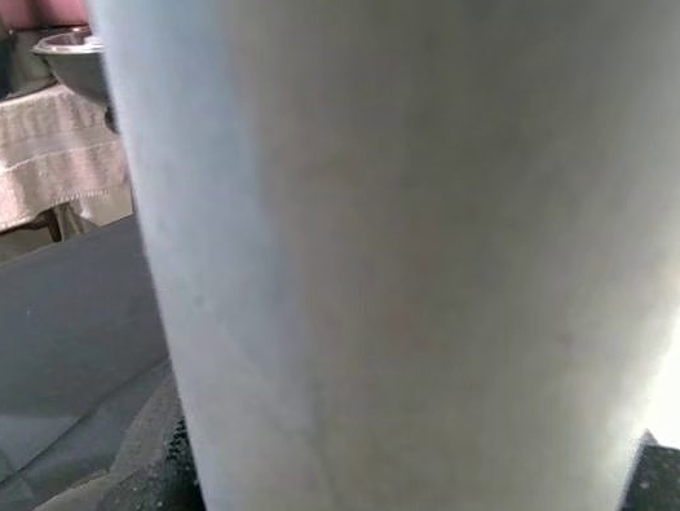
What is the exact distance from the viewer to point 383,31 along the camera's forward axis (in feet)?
0.120

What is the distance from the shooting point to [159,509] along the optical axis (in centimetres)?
6.1

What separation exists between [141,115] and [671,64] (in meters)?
0.043

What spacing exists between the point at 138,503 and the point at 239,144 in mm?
46

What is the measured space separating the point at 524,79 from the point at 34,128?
90.2cm

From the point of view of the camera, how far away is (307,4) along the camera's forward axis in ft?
0.119

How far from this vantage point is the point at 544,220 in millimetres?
43

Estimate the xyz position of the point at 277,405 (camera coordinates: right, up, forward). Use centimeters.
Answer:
(-0.6, -1.5, 5.3)

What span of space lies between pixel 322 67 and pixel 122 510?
0.056 m

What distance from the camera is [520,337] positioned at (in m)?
0.047

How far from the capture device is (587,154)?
0.135ft

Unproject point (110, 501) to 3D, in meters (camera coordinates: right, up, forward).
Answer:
(-0.028, -0.030, 0.062)

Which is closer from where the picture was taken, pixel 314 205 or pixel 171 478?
pixel 314 205

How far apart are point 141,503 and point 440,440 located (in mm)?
37

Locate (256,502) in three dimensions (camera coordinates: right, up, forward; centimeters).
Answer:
(-1.0, -2.9, 6.1)

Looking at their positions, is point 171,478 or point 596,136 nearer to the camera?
point 596,136

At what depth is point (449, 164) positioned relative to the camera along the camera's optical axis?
4.0cm

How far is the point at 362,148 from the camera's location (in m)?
0.040

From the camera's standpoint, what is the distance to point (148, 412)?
0.248ft
